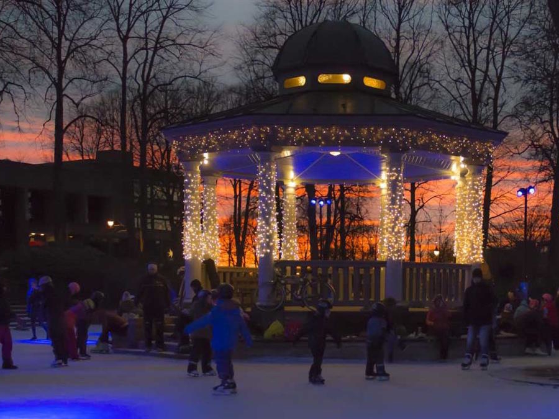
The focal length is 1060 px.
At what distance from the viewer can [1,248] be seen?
69264 millimetres

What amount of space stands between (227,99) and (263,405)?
134 feet

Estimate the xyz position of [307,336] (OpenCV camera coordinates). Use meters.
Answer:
(0.53, 2.45, 20.41)

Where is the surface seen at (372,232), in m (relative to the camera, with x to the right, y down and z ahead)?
(5.24, 1.30, 59.51)

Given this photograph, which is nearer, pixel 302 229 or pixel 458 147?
pixel 458 147

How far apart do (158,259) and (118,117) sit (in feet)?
26.2

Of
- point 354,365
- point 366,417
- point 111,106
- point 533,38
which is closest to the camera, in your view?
point 366,417

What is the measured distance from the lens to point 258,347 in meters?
20.0

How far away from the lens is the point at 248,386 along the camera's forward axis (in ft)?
47.8

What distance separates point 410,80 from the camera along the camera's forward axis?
44.2 metres

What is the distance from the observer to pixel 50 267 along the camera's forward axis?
39463 millimetres

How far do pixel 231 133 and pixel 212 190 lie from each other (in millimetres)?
3714

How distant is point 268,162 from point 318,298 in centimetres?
306

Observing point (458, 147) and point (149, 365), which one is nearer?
point (149, 365)

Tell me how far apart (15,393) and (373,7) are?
3322cm

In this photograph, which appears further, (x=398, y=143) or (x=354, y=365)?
(x=398, y=143)

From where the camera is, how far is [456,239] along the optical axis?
24601 millimetres

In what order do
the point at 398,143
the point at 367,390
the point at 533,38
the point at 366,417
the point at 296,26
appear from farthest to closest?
the point at 296,26, the point at 533,38, the point at 398,143, the point at 367,390, the point at 366,417

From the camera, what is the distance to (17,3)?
2692 centimetres

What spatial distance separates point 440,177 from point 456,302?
4.63 m

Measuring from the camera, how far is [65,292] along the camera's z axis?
64.2 feet

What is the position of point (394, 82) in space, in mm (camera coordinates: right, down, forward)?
(2846, -3147, 26198)

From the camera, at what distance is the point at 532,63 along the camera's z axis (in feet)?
125
